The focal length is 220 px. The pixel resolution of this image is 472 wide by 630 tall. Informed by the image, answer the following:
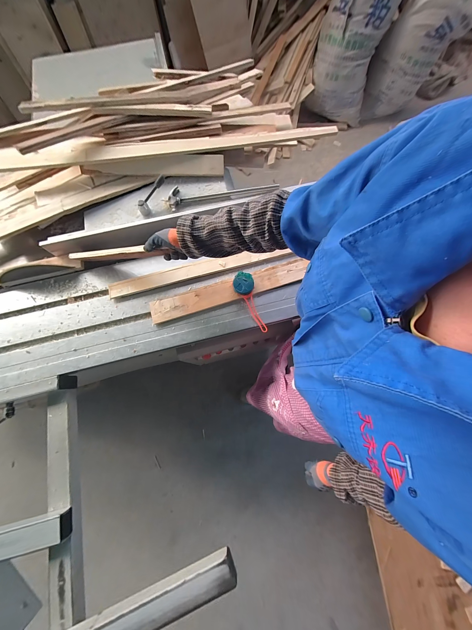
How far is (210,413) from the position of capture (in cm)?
132.0

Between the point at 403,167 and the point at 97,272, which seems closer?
the point at 403,167

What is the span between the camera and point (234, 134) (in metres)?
0.727

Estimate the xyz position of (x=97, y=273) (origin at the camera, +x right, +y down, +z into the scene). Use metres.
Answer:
(-0.445, -0.131, 0.697)

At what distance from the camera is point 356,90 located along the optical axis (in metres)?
1.887

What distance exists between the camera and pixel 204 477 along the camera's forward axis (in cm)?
128.3

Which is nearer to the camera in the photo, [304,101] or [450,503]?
[450,503]

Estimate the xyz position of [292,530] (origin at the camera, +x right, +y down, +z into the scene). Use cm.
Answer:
(31.7, 121.1, 121.9)

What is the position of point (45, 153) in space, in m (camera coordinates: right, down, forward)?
(-0.564, -0.477, 0.643)

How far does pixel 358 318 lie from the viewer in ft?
0.711

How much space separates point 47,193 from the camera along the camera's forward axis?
696 mm

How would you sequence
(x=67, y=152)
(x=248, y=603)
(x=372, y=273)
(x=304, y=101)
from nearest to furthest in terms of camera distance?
(x=372, y=273)
(x=67, y=152)
(x=248, y=603)
(x=304, y=101)

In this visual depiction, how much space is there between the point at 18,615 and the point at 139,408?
0.789 metres

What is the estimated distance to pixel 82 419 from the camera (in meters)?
1.202

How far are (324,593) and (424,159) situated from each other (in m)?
1.789

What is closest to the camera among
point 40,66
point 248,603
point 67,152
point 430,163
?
point 430,163

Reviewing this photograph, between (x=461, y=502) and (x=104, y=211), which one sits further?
(x=104, y=211)

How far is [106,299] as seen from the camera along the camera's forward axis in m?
0.677

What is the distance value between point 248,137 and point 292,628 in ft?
6.814

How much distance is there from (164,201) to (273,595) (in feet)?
6.005

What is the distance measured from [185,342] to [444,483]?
563 mm

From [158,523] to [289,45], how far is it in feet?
11.574

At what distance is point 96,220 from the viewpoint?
698mm
